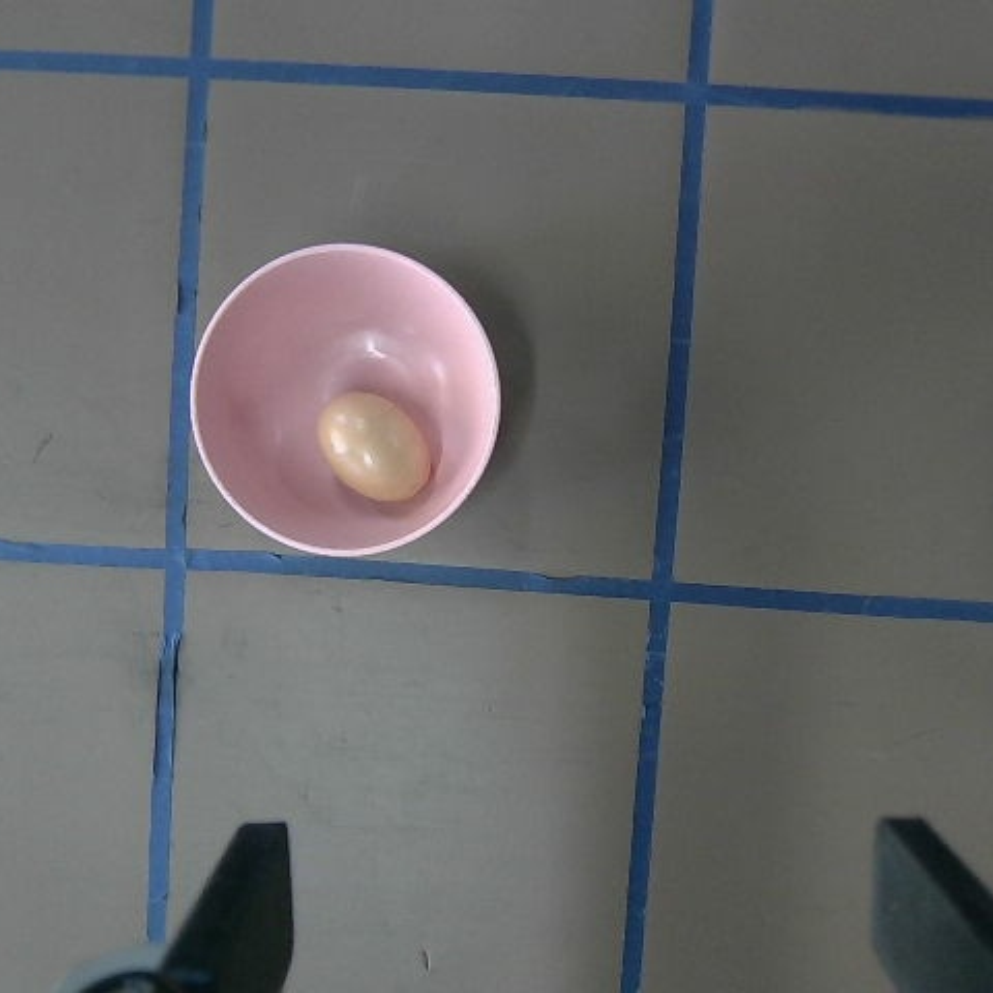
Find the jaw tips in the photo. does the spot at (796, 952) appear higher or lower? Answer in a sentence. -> The spot at (796, 952) is lower in the photo.
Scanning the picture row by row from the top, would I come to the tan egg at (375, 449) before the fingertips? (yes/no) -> Yes.
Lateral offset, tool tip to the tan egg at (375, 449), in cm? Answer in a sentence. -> The left/right gap between the gripper fingers and the tan egg at (375, 449) measures 6.9 cm left.
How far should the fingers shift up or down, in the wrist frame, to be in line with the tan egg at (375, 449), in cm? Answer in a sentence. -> In the tool frame, the up-or-down offset from the tool line to the tan egg at (375, 449) is 5.1 cm up.
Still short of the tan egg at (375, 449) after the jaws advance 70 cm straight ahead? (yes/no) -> no
